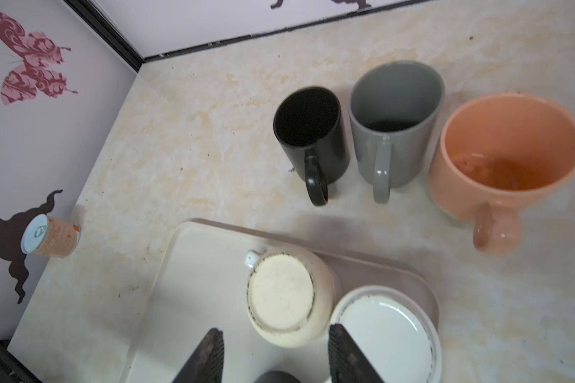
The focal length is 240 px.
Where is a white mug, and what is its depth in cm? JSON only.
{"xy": [290, 285], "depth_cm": 21.7}
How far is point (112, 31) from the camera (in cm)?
64.6
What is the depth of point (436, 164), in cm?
22.3
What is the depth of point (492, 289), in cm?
23.4
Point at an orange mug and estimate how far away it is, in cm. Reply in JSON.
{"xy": [510, 150], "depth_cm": 24.1}
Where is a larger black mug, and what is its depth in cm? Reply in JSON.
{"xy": [307, 122], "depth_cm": 31.9}
